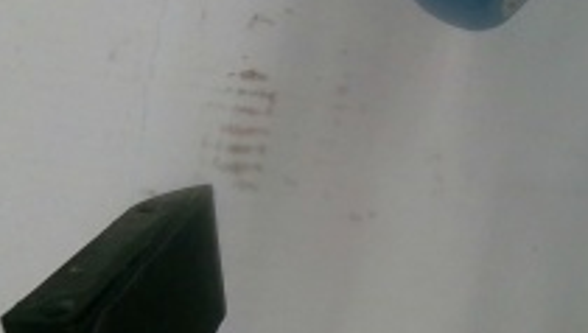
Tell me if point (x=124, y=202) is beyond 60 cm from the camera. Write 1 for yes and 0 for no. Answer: 0
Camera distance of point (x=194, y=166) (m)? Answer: Somewhere near 0.385 m.
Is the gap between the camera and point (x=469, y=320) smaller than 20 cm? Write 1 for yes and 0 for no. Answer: 0
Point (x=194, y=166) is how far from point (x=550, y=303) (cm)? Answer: Best guess: 23.0 cm.
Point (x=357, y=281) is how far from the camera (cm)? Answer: Roughly 36.5 cm.
